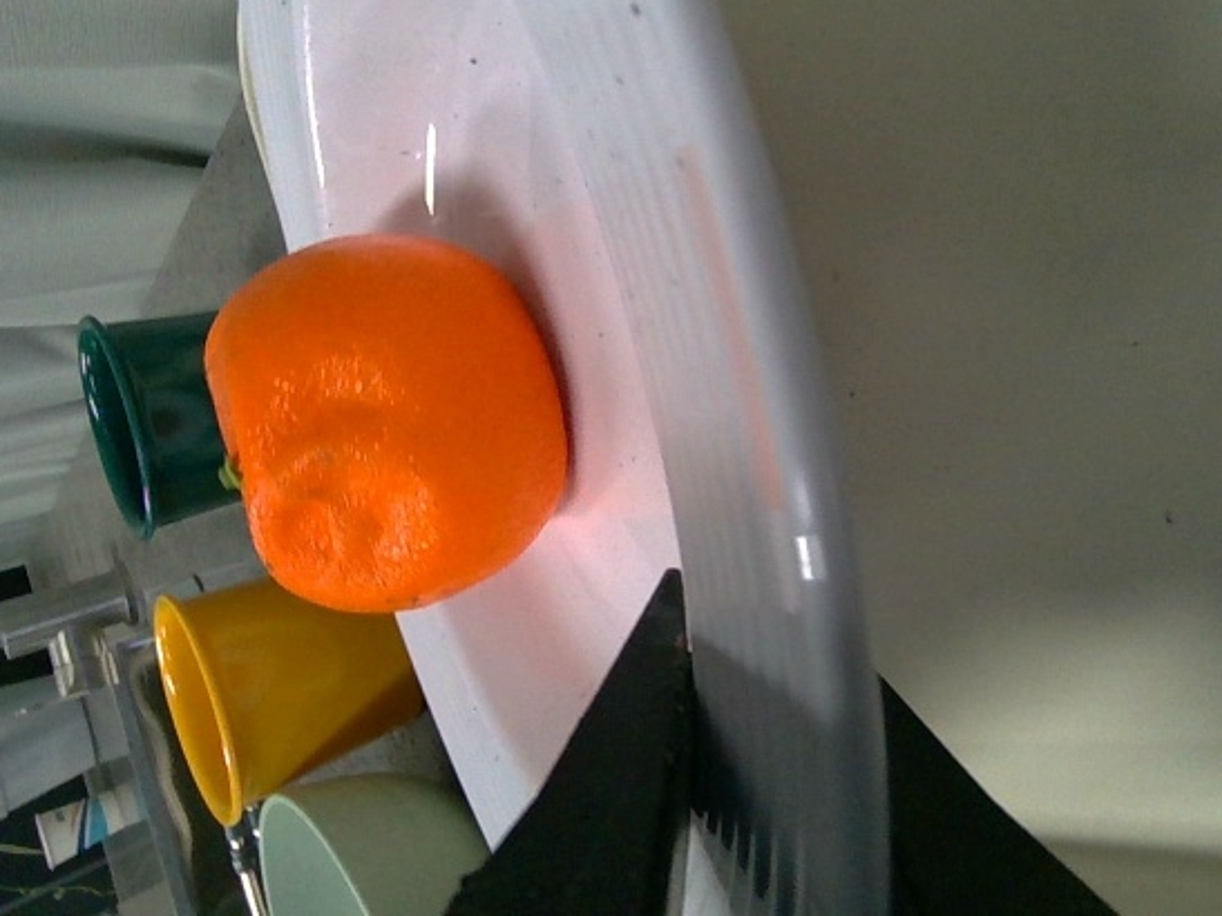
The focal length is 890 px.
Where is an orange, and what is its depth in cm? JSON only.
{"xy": [383, 380], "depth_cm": 13.5}
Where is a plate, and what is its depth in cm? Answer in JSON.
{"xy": [490, 54], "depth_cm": 14.8}
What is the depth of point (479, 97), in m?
0.154
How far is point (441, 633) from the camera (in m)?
0.198
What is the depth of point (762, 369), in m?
0.055
